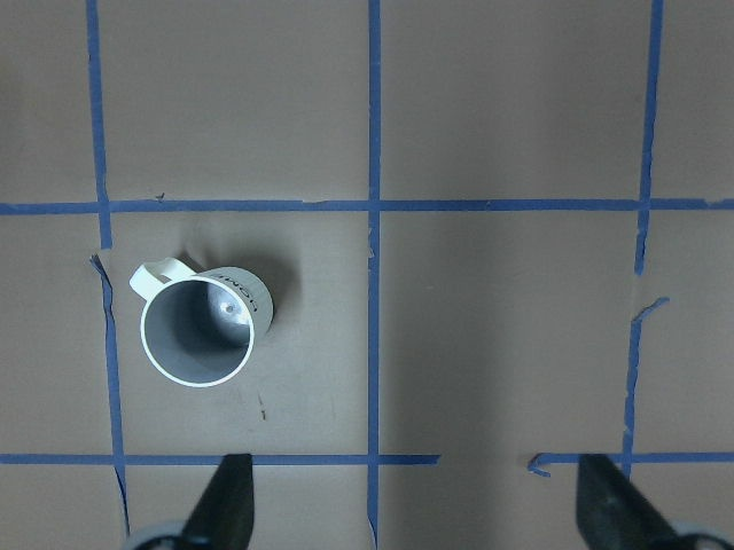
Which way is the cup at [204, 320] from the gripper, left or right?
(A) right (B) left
B
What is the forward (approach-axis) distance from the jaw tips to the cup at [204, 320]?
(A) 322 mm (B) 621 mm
A
